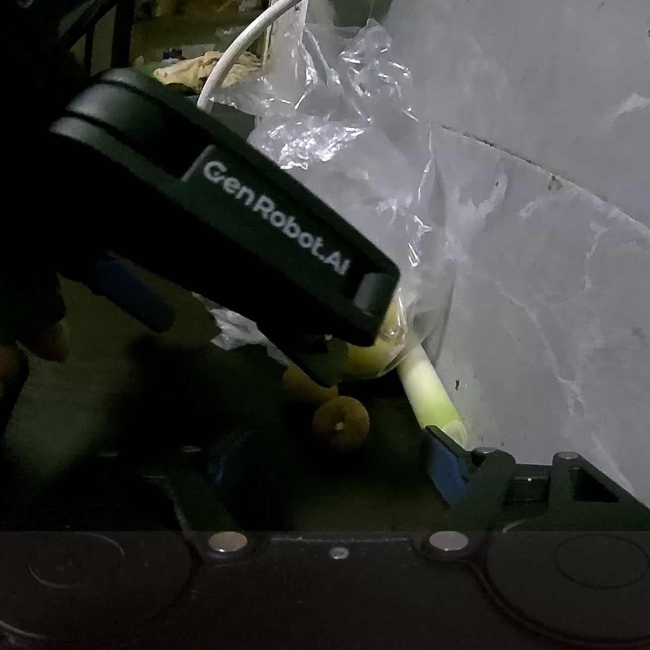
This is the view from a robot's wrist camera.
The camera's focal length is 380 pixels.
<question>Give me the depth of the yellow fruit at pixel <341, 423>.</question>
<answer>17 cm</answer>
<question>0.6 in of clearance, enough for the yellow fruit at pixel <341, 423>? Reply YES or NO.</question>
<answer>NO</answer>
